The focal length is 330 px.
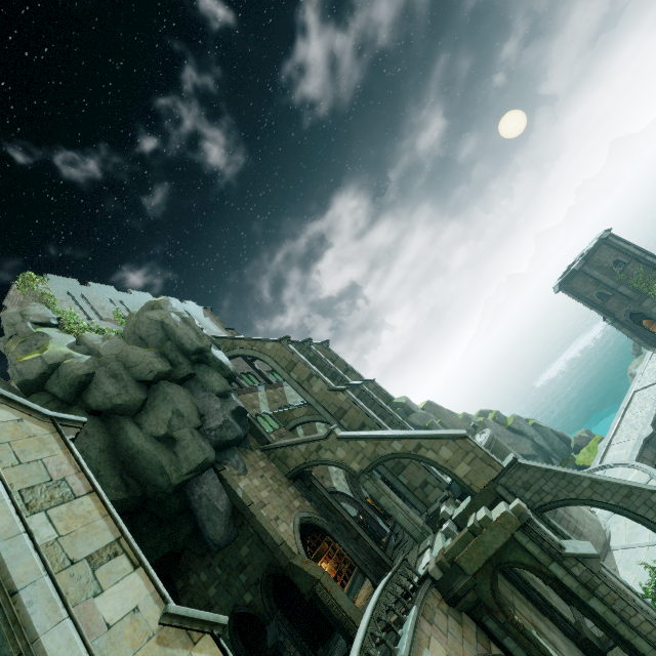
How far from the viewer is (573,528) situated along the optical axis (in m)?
19.2

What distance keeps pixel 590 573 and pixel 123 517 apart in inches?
812

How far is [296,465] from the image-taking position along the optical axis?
20.5 metres

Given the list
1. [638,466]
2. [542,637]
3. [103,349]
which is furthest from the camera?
[638,466]

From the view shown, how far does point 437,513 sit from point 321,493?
22.6ft

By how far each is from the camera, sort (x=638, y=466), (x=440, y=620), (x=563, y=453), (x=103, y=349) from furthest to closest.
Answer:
1. (x=563, y=453)
2. (x=638, y=466)
3. (x=103, y=349)
4. (x=440, y=620)

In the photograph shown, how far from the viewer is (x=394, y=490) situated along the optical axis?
92.4 ft

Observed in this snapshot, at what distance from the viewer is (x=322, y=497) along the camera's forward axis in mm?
20016

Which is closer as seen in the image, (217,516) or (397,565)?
(397,565)

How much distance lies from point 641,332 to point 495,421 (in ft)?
51.8

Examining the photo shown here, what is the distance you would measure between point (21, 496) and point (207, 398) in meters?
12.9

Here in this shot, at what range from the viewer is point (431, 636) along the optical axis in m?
11.3

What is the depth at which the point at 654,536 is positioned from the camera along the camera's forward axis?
16.7 meters

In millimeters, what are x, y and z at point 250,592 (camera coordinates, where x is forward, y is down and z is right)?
(16703, 13493, -3941)

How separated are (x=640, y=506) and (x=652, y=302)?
2293cm

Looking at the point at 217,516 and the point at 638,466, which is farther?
the point at 638,466

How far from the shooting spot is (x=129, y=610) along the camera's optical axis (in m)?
6.40

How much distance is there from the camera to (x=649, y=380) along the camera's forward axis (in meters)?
27.2

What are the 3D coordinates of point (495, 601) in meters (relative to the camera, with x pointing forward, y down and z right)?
(12.78, 10.64, 6.53)

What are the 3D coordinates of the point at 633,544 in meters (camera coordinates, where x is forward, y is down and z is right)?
(17.28, 11.42, 16.12)

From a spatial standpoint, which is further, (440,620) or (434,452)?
(434,452)

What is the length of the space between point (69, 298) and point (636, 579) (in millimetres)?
38401

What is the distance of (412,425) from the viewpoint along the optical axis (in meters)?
28.2
